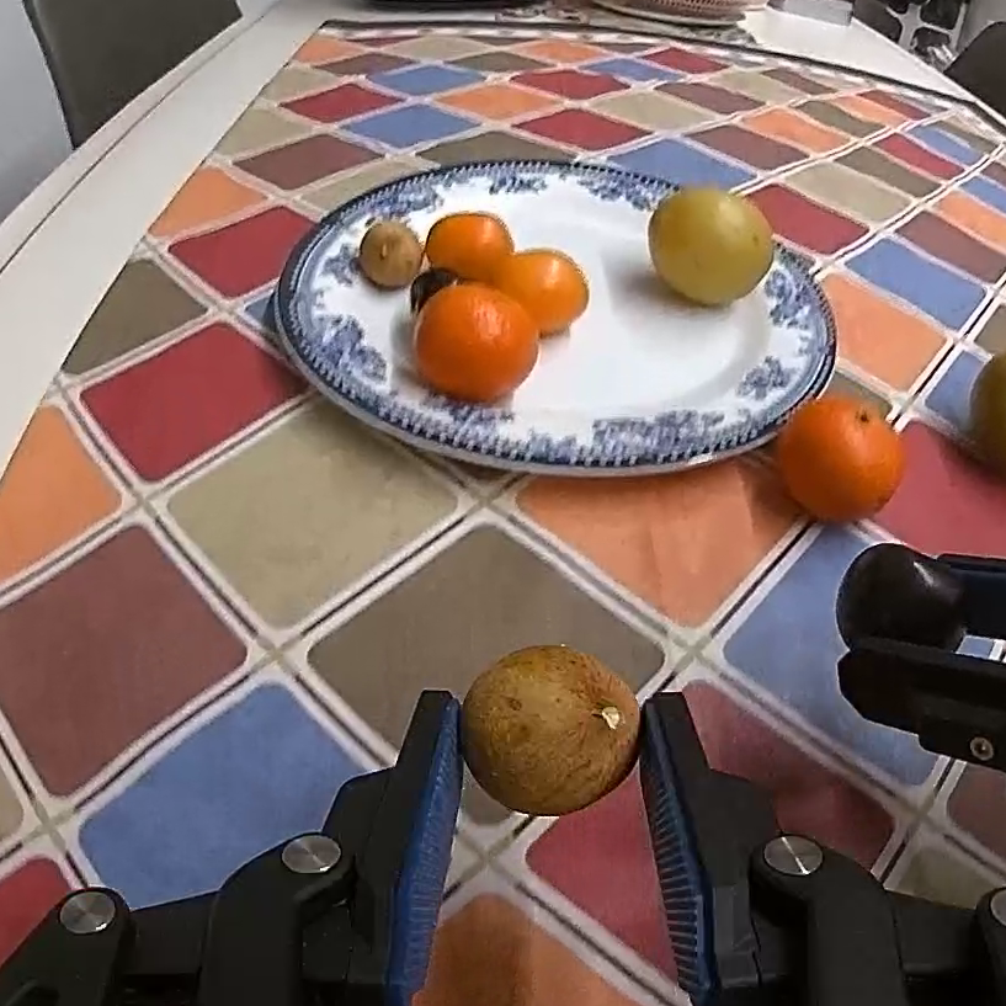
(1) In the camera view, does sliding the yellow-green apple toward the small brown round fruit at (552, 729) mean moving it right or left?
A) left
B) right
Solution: A) left
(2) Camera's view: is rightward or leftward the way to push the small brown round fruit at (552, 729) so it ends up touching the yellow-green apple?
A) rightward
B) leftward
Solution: A) rightward
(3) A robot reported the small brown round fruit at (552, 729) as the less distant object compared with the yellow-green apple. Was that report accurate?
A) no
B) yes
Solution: B) yes
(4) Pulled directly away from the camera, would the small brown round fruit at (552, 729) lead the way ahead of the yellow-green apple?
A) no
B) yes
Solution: A) no
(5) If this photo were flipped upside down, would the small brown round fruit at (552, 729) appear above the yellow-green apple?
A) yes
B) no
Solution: A) yes
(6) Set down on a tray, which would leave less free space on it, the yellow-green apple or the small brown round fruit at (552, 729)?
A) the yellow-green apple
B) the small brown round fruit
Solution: A) the yellow-green apple
